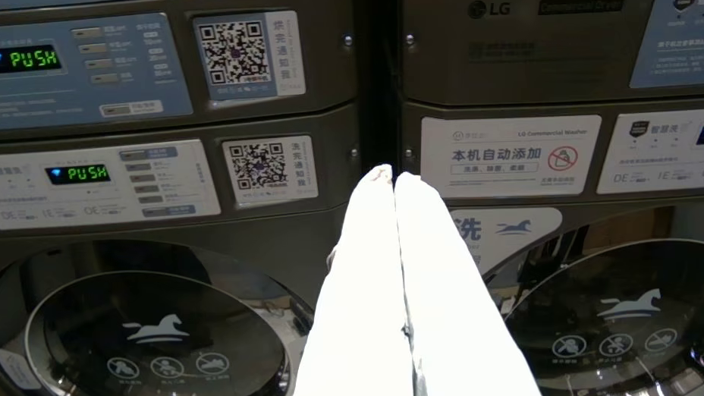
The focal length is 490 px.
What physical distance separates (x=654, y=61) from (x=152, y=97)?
1.692ft

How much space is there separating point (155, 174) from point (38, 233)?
0.20 m

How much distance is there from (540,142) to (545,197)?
0.08m

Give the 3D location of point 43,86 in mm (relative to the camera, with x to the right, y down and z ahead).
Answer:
(-317, -115, 517)

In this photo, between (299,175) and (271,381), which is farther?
(271,381)

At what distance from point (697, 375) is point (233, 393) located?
32.55 inches

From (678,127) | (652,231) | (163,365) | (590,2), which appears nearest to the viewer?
(590,2)

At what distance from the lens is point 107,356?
2.698 feet

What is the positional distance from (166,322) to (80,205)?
250 millimetres

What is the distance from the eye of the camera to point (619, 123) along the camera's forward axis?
557 mm

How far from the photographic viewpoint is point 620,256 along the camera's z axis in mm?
711

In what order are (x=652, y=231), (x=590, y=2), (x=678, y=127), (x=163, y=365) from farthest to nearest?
(x=163, y=365), (x=652, y=231), (x=678, y=127), (x=590, y=2)

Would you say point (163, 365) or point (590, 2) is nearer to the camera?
point (590, 2)

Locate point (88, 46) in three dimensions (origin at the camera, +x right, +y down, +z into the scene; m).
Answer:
(-0.258, -0.148, 0.495)

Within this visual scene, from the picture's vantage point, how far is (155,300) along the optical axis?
747 mm

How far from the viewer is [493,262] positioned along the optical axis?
0.69m

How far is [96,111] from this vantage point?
1.760 ft

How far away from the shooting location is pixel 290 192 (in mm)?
620

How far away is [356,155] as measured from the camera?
0.62 meters

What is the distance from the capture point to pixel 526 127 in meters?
0.56

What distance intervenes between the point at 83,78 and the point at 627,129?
583 millimetres

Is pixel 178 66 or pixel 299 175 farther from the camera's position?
pixel 299 175

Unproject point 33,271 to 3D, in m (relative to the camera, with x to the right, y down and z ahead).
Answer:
(-0.453, 0.105, 0.705)
